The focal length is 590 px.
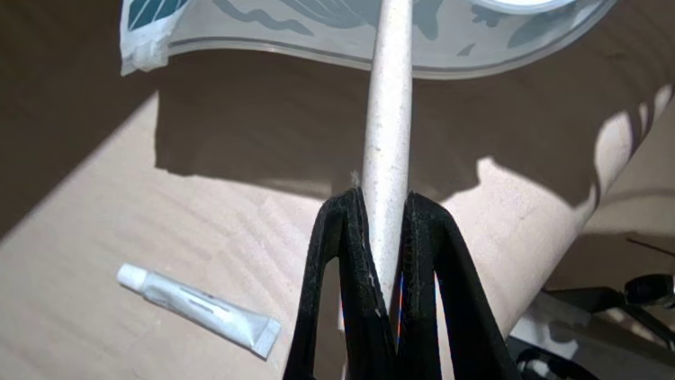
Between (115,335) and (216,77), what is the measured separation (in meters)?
0.133

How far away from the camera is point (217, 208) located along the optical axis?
0.273m

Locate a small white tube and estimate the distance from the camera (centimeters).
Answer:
[199, 311], 24.7 centimeters

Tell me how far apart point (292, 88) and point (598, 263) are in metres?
0.935

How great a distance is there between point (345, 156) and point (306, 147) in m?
0.019

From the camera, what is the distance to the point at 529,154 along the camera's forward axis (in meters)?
0.297

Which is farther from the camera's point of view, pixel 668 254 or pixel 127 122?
pixel 668 254

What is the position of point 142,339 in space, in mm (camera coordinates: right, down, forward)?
(-84, 65, 249)

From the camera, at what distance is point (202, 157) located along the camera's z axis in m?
0.281

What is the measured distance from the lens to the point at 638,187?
3.705ft

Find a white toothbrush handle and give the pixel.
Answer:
(388, 131)

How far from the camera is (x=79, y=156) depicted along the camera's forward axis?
0.276 m

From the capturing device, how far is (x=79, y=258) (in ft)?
0.847

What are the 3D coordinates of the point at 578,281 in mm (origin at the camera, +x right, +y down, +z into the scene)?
(435, 166, 1053)

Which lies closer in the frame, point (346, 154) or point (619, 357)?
point (346, 154)

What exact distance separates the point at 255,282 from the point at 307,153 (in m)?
0.068

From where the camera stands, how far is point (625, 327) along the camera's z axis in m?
0.808

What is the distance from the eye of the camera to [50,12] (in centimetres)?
30.2

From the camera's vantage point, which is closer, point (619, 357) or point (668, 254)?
point (619, 357)
